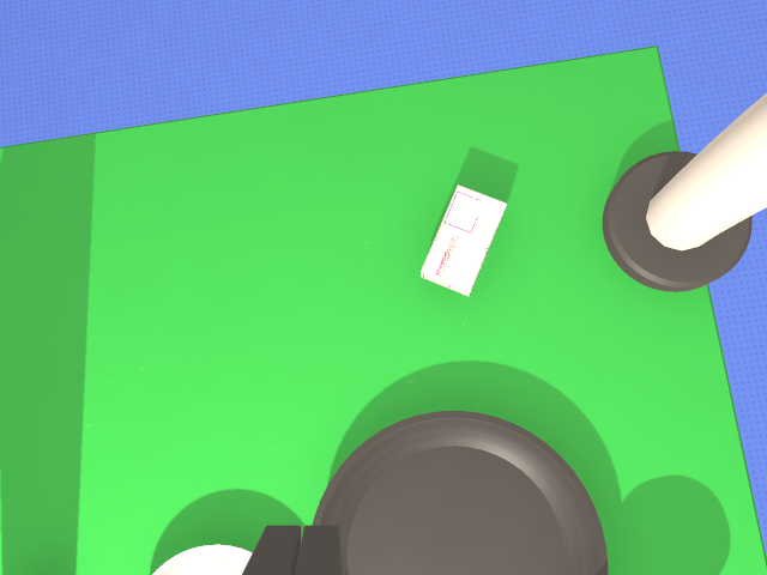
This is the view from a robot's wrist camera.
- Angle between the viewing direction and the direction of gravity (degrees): 11
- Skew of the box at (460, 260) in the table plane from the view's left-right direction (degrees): 67
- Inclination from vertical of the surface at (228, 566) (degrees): 90
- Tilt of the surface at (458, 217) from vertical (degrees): 90
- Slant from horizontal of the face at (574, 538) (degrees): 37
